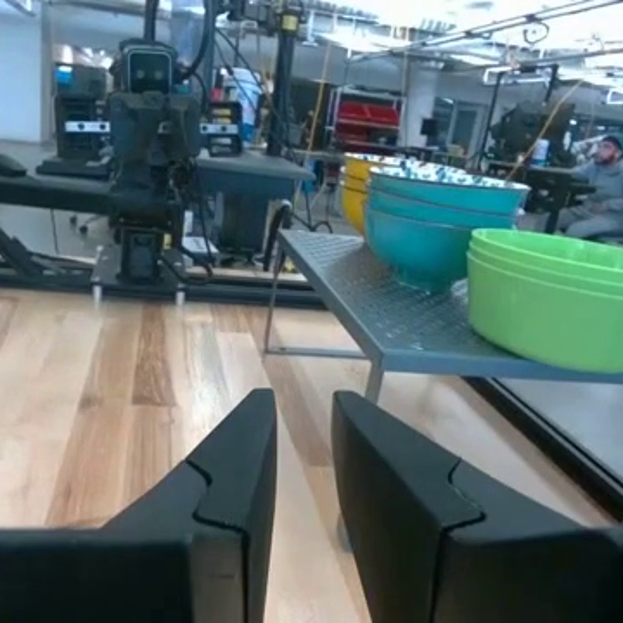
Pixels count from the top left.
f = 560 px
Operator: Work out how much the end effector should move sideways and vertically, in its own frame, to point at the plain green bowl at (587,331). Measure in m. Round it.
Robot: right by 0.17 m, down by 0.05 m
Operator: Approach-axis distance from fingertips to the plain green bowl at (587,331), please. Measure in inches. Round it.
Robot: 7 in
